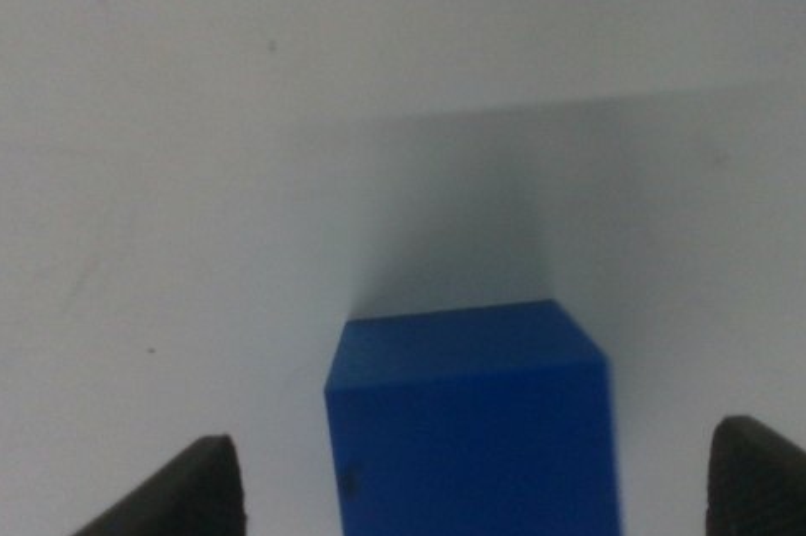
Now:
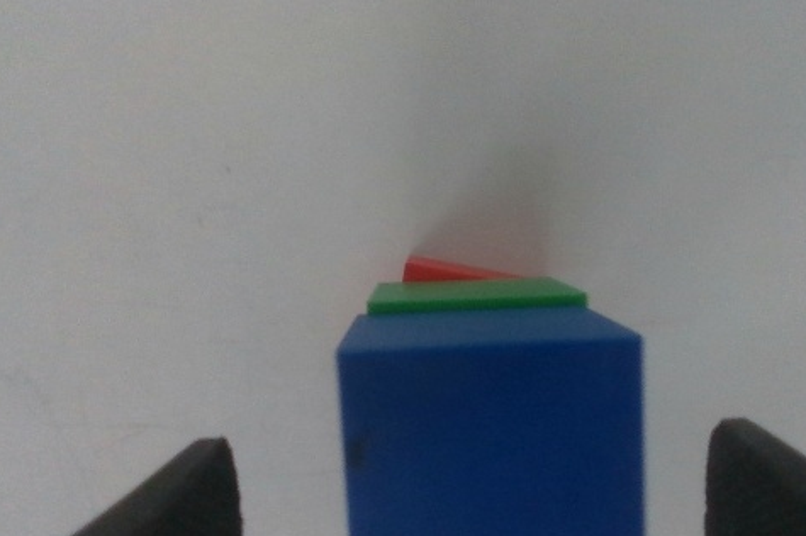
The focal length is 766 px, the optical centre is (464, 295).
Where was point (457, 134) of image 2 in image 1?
out of view
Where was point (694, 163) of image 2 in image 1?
out of view
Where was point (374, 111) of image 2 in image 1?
out of view
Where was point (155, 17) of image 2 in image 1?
out of view
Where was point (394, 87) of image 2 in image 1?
out of view
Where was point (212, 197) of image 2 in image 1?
out of view
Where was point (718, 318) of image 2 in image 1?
out of view
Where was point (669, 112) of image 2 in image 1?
out of view
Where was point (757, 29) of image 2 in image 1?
out of view
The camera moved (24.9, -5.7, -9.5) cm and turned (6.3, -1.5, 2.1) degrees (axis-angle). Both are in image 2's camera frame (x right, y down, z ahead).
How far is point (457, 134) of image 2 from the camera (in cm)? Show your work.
In image 1: out of view, so can't triangulate
Depth by eye ≈ 26.3 cm
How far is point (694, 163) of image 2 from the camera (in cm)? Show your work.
In image 1: out of view, so can't triangulate
Depth by eye ≈ 26.7 cm
